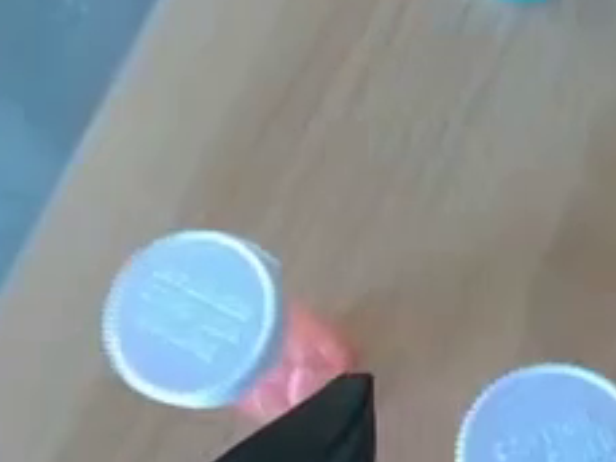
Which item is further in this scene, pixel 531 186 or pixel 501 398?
pixel 531 186

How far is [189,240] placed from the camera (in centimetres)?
13.8

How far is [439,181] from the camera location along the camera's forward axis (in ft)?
0.64

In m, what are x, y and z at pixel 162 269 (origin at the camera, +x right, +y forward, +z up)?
(-0.021, 0.138, -0.006)

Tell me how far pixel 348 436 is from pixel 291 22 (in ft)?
0.50

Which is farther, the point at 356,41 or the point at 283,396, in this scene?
the point at 356,41

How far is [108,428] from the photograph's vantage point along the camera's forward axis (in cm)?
20.0

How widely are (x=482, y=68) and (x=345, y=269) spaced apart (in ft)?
0.19

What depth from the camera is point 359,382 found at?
0.10m

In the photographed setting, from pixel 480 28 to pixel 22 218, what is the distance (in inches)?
51.16

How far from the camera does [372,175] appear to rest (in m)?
0.20

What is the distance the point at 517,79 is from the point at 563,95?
0.037 ft

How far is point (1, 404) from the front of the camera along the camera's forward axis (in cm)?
21.0

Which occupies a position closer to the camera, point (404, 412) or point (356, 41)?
point (404, 412)

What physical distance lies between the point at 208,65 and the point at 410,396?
9.8 centimetres

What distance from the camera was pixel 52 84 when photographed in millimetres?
1489

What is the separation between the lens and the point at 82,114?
1448mm

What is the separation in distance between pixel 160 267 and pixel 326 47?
0.10 m

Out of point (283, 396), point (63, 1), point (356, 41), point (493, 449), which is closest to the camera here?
point (493, 449)

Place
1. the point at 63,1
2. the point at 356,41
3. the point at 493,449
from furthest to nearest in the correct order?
the point at 63,1 → the point at 356,41 → the point at 493,449

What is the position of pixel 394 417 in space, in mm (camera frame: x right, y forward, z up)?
(18, 181, -39)

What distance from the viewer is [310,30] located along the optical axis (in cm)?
21.9

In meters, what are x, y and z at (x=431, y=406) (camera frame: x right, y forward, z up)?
(0.026, 0.179, -0.037)
